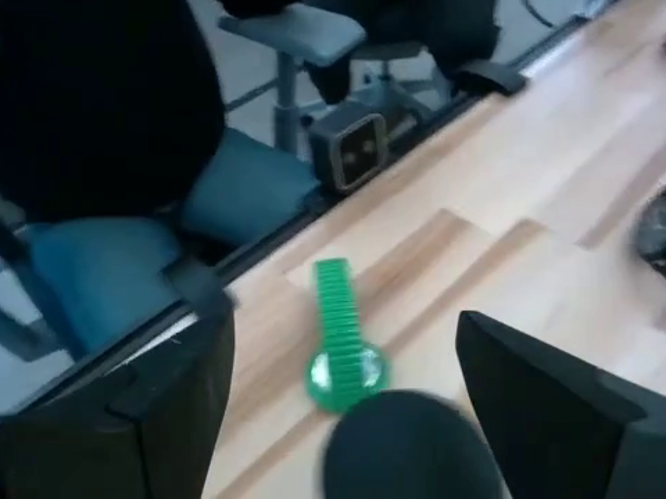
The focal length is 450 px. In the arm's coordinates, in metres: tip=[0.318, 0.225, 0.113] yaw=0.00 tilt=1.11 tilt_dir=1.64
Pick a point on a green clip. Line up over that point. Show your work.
Green clip: pixel (337, 345)
Spot straight below the gripper: (366, 483)
Gap right in the image ≈ -0.007 m
Gap up in the image ≈ 0.051 m
Image right, in the arm's axes = (cos(yaw), sin(yaw)) = (cos(0.00), sin(0.00)) = (1.000, 0.000)
Image up, in the arm's axes = (-sin(yaw), cos(yaw)) = (0.000, 1.000)
Move = gap right × image right + gap up × image up = -0.007 × (1.000, 0.000) + 0.051 × (0.000, 1.000) = (-0.007, 0.051) m
Goal = tip + move = (0.318, 0.225) + (-0.007, 0.051) = (0.311, 0.276) m
Length of the move = √((-0.007)² + 0.051²) = 0.051 m
Lined up before the move (within 0.02 m)? 0.051 ≥ 0.02, so no
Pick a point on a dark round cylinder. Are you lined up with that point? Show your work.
Dark round cylinder: pixel (411, 442)
Spot straight below the gripper: (366, 483)
Gap right in the image ≈ 0.013 m
Gap up in the image ≈ -0.019 m (as if seen from straight overhead; perspective puts the point's pixel above the landing spot)
Image right, in the arm's axes = (cos(yaw), sin(yaw)) = (cos(0.00), sin(0.00)) = (1.000, 0.000)
Image up, in the arm's axes = (-sin(yaw), cos(yaw)) = (0.000, 1.000)
Move = gap right × image right + gap up × image up = 0.013 × (1.000, 0.000) + (-0.019) × (0.000, 1.000) = (0.013, -0.019) m
Goal = tip + move = (0.318, 0.225) + (0.013, -0.019) = (0.331, 0.206) m
Length of the move = √(0.013² + (-0.019)²) = 0.023 m
Lined up (within 0.02 m)? 0.023 ≥ 0.02, so no
